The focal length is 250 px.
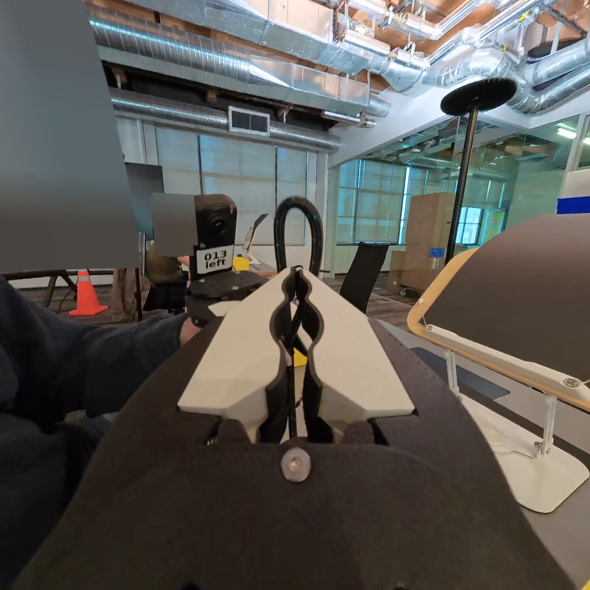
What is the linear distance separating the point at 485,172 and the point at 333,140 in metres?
2.742

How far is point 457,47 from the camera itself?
2438 millimetres

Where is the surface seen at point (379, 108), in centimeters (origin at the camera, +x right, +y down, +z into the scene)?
(123.4, -270.3, 359.6)

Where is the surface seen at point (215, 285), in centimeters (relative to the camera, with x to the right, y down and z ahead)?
(-7.9, -1.0, 24.9)

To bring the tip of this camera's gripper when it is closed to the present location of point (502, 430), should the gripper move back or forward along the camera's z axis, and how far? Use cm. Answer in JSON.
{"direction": "forward", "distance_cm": 28.8}

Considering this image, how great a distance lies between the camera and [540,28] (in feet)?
9.372

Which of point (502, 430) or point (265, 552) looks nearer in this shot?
point (265, 552)

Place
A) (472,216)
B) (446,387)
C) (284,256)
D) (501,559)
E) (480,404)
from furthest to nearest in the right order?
(472,216) > (480,404) > (284,256) > (446,387) > (501,559)

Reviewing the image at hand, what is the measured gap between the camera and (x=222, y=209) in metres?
0.228

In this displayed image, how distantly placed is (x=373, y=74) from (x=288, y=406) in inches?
187.85

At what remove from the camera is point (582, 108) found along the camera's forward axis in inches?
108.98

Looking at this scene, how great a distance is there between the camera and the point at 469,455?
0.181ft

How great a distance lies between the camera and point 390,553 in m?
0.039

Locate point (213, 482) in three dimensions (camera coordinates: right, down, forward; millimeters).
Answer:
(-15, 35, 47)

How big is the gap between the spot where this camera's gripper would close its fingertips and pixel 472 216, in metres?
5.871

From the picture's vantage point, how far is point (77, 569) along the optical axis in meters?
0.038

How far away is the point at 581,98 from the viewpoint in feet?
9.070

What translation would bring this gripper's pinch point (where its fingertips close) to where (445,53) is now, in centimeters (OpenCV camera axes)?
(151.5, -242.8, 234.7)

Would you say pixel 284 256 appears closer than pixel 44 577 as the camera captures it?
No

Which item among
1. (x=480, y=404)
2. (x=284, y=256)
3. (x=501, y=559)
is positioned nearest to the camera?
(x=501, y=559)

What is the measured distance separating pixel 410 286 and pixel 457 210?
2.491 m

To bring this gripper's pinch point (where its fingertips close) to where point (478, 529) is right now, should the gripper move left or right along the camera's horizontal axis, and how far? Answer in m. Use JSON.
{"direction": "right", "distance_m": 0.031}

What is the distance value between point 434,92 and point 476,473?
420.2 centimetres

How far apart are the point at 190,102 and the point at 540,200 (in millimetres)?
5966

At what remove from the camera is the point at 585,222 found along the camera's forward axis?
47.4cm

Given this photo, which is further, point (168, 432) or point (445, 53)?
point (445, 53)

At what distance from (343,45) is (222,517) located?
11.563 ft
